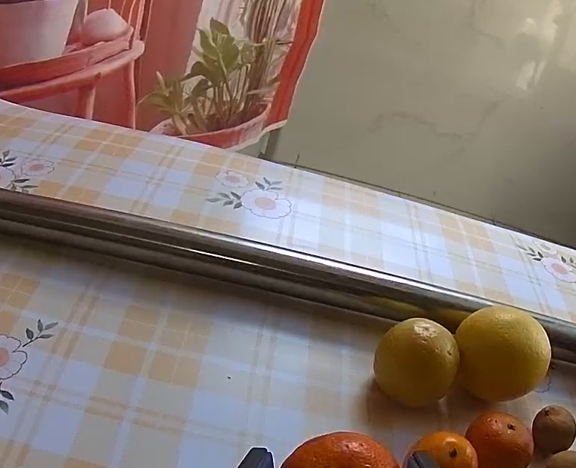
Which lies at a shorter distance from the camera: pixel (99,422) or pixel (466,120)?
pixel (99,422)
What's the depth of pixel (433,140) in this frame?
143.9 centimetres
I want to know how far pixel (431,210) is from the camera.
49.4 centimetres
Depth estimate for pixel (17,425), please.
22.4 centimetres
Between pixel (398,74) and pixel (37,257), which is at greater depth?
pixel (398,74)
Estimate the real-world distance between pixel (37,257) and pixel (431,210).
33.4 centimetres
Please compute the straight-line distance between pixel (433,140) and pixel (466,120).
10.5 centimetres
